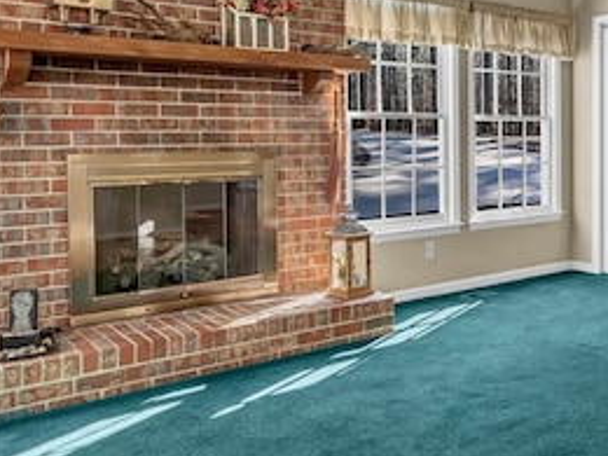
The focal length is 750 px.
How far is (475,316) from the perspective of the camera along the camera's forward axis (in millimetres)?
4772

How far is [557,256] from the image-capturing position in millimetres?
6013

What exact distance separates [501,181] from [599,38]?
141 centimetres

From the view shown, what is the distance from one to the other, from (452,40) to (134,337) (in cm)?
289

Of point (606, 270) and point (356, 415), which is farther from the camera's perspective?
point (606, 270)

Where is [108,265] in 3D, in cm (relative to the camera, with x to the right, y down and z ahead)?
(-98, 17, 415)

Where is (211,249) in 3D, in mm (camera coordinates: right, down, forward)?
(-494, 103, 4437)

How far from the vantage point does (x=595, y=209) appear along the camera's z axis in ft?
19.1

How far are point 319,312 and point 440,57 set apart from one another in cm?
222

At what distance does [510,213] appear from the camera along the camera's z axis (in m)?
5.75

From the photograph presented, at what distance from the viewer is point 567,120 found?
5.94 metres

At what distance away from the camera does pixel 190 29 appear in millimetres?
4165

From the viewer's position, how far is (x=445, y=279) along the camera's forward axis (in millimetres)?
5427

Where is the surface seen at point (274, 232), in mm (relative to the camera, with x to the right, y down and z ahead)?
(-148, 15, 4574)

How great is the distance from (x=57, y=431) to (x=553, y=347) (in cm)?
246

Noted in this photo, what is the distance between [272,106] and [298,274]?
1032mm

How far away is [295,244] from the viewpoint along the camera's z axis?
15.3ft

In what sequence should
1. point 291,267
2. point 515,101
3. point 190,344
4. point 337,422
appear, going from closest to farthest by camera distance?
point 337,422
point 190,344
point 291,267
point 515,101

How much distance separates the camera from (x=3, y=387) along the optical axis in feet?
11.5

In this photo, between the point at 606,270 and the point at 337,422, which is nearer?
the point at 337,422

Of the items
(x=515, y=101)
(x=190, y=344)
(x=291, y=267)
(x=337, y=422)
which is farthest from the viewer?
(x=515, y=101)

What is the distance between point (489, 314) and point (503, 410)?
1.63 metres

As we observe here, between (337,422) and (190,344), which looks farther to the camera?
(190,344)
